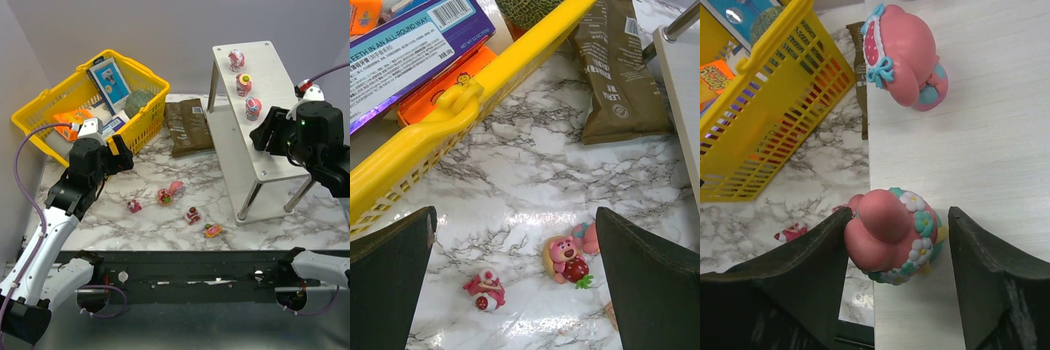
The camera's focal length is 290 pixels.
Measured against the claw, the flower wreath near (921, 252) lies right.
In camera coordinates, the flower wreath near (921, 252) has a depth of one hundred thirty-two millimetres.
